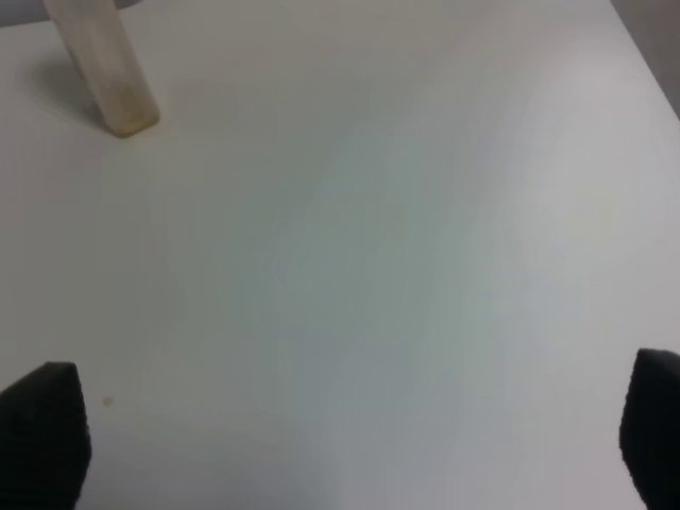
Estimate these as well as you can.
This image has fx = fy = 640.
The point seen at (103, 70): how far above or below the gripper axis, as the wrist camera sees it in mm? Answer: 22 up
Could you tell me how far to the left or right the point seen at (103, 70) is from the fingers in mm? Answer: 170 to the left
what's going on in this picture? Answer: a mostly empty pale surface with a whitish, see-through-looking object at the top left and black gripper tips at the lower left and right edges.
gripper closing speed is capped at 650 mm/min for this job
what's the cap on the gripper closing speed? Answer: 650 mm/min
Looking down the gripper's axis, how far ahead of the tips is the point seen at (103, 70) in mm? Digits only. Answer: 378
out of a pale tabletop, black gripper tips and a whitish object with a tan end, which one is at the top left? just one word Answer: object
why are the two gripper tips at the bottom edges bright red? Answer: they're not red, they're black.
